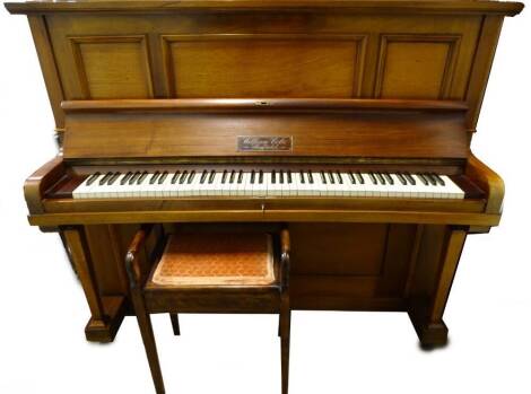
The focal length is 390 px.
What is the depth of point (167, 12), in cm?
120.2
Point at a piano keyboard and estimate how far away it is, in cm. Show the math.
Position in the image: (266, 183)
Edge pixels: (79, 186), (462, 193)
Span in pixels = √((462 − 79)² + (193 − 186)²) = 383 px
Actual span ≈ 116.0 cm
Distance from the camera = focal length × actual span ÷ span in pixels = 390 × 116.0 ÷ 383 = 118.1 cm
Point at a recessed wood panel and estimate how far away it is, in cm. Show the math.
Position in the image: (262, 67)
Edge pixels: (167, 64), (359, 67)
Span in pixels = √((359 − 167)² + (67 − 64)²) = 192 px
Actual span ≈ 62.6 cm
Distance from the camera = focal length × actual span ÷ span in pixels = 390 × 62.6 ÷ 192 = 127.2 cm
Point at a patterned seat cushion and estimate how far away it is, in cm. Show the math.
Position in the image: (216, 260)
Edge pixels: (157, 264), (272, 257)
Span in pixels = √((272 − 157)² + (264 − 257)²) = 115 px
Actual span ≈ 34.9 cm
Distance from the camera = focal length × actual span ÷ span in pixels = 390 × 34.9 ÷ 115 = 118.4 cm
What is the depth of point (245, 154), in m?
1.26
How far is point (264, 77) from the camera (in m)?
1.29
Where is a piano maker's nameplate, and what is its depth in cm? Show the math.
Position in the image: (264, 143)
Edge pixels: (238, 143), (290, 143)
Span in pixels = 290 − 238 = 52 px
Actual span ≈ 16.7 cm
Distance from the camera = focal length × actual span ÷ span in pixels = 390 × 16.7 ÷ 52 = 125.2 cm
